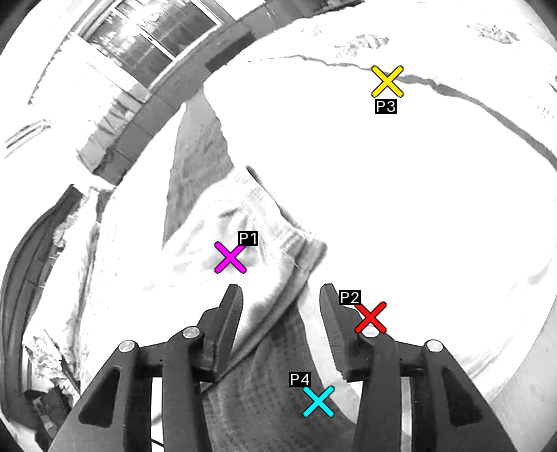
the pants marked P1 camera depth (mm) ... 179
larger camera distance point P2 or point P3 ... point P3
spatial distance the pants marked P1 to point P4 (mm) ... 127
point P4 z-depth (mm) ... 95
